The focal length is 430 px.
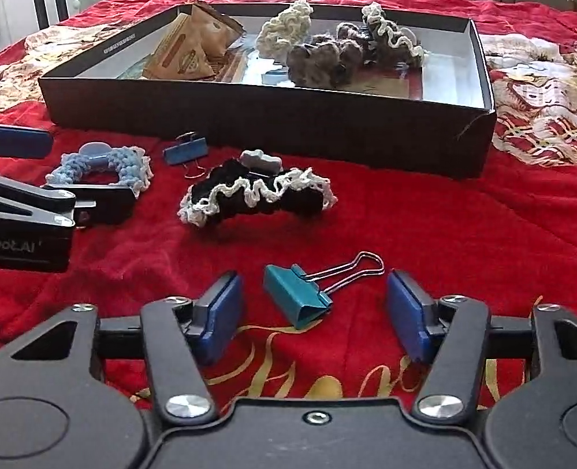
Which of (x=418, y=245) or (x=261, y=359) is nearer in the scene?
(x=261, y=359)

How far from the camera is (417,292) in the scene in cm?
11.2

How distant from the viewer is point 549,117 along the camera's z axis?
0.260 metres

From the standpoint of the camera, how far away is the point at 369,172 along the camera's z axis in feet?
0.753

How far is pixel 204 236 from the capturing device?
7.60 inches

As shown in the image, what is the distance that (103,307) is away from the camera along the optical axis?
6.54 inches

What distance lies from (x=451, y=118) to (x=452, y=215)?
1.93 inches

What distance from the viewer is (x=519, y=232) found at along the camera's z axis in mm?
184

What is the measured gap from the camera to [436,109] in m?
0.199

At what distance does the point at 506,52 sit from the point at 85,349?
1.451 ft

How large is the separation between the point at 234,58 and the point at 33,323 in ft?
0.957

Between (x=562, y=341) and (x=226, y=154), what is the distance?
21.2cm

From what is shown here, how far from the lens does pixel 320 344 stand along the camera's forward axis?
14.9cm

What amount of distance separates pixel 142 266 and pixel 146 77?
0.637ft

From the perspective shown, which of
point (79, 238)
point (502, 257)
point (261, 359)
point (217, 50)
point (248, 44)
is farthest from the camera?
point (248, 44)

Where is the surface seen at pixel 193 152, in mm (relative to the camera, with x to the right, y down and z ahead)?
(-57, -48, 248)

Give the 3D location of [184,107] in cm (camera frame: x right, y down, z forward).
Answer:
(-6.4, -7.6, 24.9)

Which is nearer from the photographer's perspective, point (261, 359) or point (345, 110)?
point (261, 359)

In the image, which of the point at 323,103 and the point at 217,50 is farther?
the point at 217,50

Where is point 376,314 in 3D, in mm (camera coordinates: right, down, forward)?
(33, 30, 158)

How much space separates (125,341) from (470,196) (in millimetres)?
181

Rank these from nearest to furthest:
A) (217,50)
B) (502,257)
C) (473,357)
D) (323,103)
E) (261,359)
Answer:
1. (473,357)
2. (261,359)
3. (502,257)
4. (323,103)
5. (217,50)

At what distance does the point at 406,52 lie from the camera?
303mm
